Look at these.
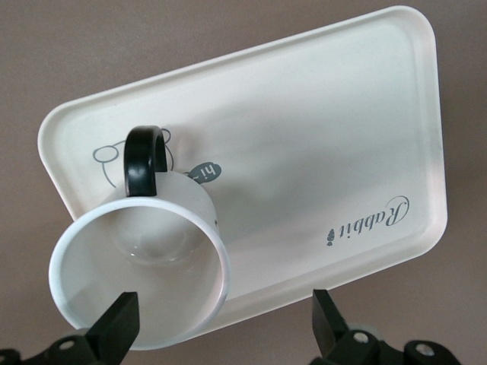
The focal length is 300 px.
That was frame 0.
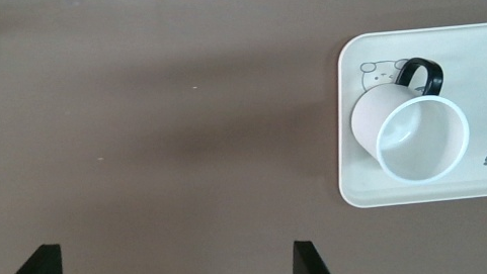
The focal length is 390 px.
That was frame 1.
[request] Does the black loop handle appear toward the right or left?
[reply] right
